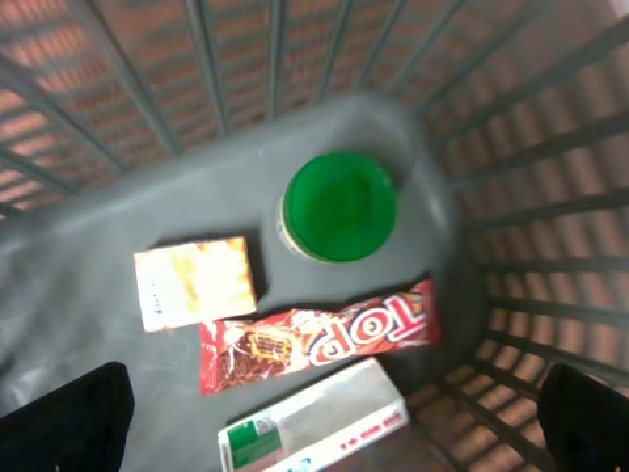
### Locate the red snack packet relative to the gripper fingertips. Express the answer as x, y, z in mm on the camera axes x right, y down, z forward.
(-25, 41, 212)

